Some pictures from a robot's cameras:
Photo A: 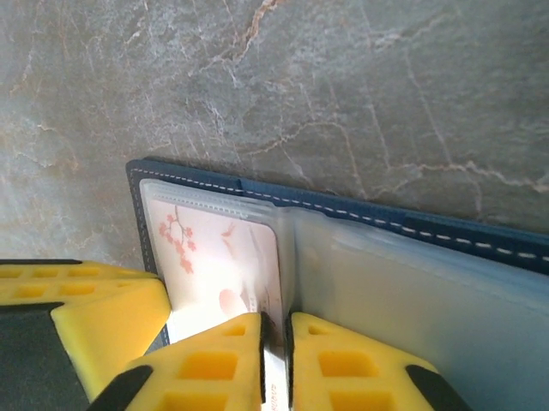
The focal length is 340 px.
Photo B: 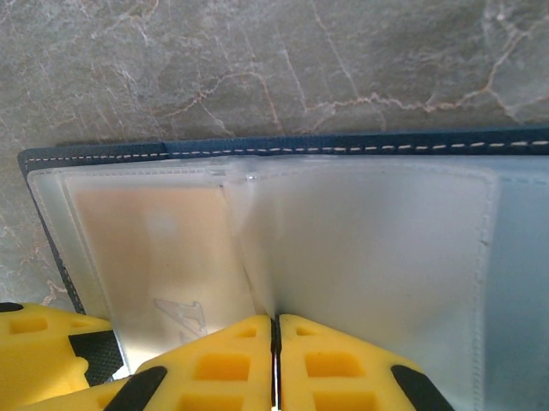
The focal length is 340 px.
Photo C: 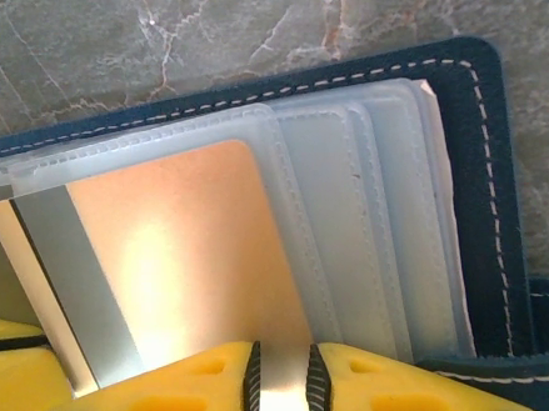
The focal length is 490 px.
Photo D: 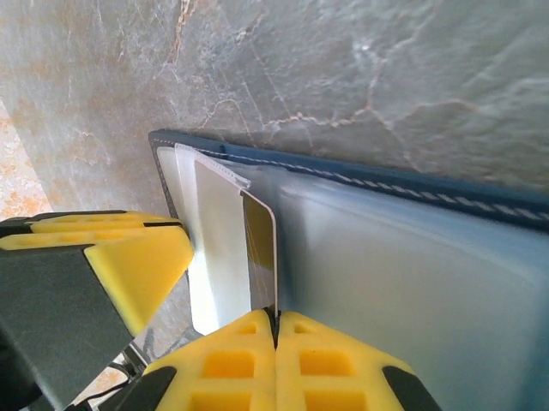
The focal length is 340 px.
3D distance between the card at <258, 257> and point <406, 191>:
5 cm
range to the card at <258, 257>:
10 cm
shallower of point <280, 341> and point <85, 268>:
point <280, 341>
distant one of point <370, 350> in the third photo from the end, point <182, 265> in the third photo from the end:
point <182, 265> in the third photo from the end
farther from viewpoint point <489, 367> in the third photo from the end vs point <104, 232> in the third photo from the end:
point <104, 232> in the third photo from the end
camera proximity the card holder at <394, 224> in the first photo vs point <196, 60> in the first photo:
the card holder at <394, 224> in the first photo
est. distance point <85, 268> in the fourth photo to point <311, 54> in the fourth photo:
9 cm
